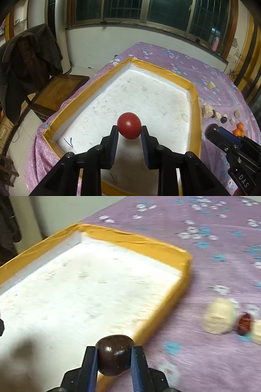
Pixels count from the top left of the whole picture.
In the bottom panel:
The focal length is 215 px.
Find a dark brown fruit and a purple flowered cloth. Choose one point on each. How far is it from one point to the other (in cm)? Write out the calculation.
Dark brown fruit: pixel (114, 354), depth ≈ 11.3 cm
Purple flowered cloth: pixel (237, 226), depth ≈ 39.7 cm
Difference across the image ≈ 33.5 cm
Depth difference = 39.7 - 11.3 = 28.4 cm
Total distance = √(difference across the image² + depth difference²) = √(33.5² + 28.4²) = 43.9 cm
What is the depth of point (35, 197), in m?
1.814
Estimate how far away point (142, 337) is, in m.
0.195
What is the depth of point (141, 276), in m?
0.299
